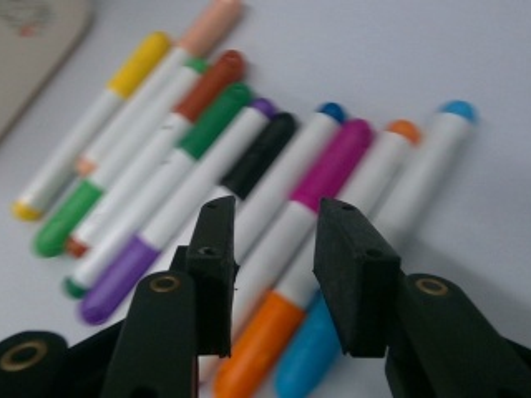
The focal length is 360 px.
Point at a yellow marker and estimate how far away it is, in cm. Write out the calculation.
Position in the image: (55, 173)
Edges: (20, 218), (166, 35)
Size in the image = √((166 - 20)² + (218 - 35)²) = 234 px
Real size ≈ 13.8 cm
Depth = focal length × real size / size in the image = 360 × 13.8 / 234 = 21.2 cm
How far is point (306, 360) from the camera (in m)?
0.134
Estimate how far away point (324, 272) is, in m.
0.094
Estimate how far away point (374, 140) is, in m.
0.167
